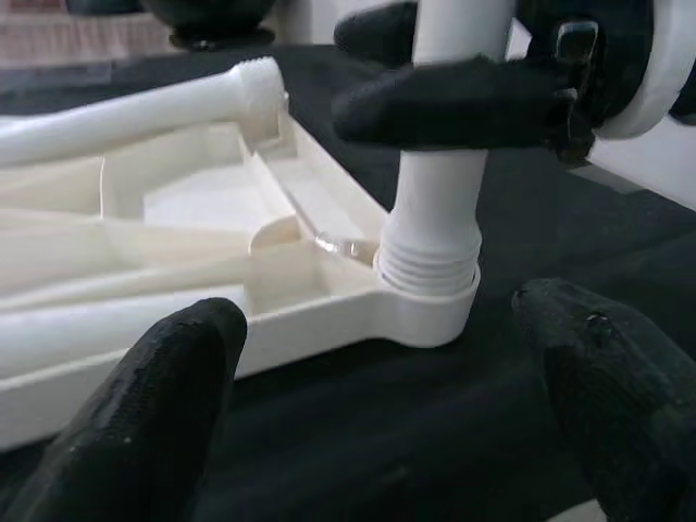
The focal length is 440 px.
Looking at this photo, what's the depth of the point at column 25, row 172? Answer in a sentence.
It's 32.9 cm away.
Looking at this photo, what's the depth of the point at column 299, row 464? Answer in a sentence.
It's 19.3 cm away.
Looking at this photo, what's the depth of the point at column 604, row 330? Answer in a sentence.
It's 7.2 cm away.
Looking at this photo, what's the depth of the point at column 125, row 402? Answer in a sentence.
It's 6.1 cm away.
Looking at this photo, what's the depth of the point at column 154, row 346? Answer in a sentence.
It's 7.1 cm away.
